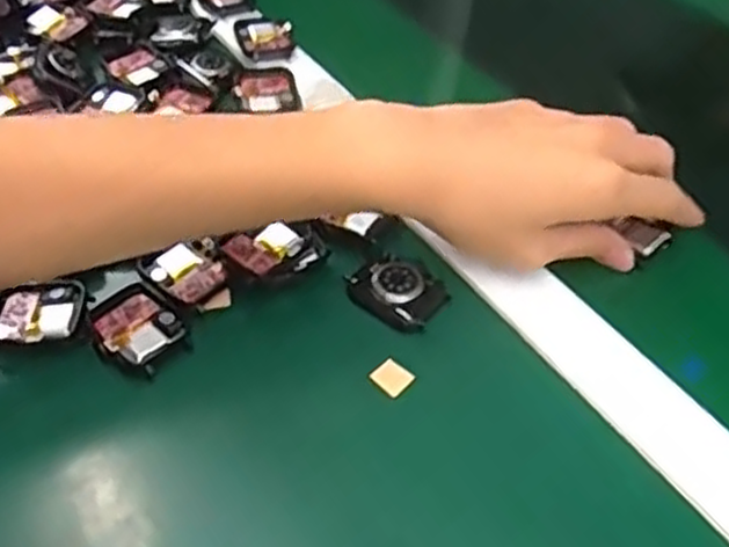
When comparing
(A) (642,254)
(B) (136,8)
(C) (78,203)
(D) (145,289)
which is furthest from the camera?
(B) (136,8)

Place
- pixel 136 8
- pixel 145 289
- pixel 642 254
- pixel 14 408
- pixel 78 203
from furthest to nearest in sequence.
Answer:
pixel 136 8 > pixel 642 254 > pixel 145 289 > pixel 14 408 > pixel 78 203

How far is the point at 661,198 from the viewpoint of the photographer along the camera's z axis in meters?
0.43

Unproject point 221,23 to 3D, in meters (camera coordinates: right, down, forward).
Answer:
(-0.098, -0.172, 0.566)

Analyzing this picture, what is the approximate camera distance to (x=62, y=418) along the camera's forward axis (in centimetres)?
36.1

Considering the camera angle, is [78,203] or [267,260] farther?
[267,260]

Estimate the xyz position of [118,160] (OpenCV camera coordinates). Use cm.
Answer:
(-9.5, -4.4, 31.9)

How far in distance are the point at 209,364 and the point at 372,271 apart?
9.3 centimetres

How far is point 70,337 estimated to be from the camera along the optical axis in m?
0.38

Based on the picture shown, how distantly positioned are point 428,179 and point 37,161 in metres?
0.16

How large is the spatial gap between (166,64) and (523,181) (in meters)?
0.27

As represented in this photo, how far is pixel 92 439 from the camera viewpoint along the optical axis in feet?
1.17

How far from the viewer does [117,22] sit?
1.796 ft

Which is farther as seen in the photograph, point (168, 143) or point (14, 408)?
point (14, 408)

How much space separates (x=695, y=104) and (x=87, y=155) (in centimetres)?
110.5

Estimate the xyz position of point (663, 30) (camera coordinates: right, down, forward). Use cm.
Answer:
(41.7, -34.1, 119.3)

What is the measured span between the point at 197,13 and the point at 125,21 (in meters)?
0.05

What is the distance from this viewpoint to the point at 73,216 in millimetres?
326

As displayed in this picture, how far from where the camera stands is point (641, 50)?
47.78 inches

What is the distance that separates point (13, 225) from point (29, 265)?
0.03 m

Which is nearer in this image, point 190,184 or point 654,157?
point 190,184

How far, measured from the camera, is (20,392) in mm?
370

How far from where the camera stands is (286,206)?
370mm
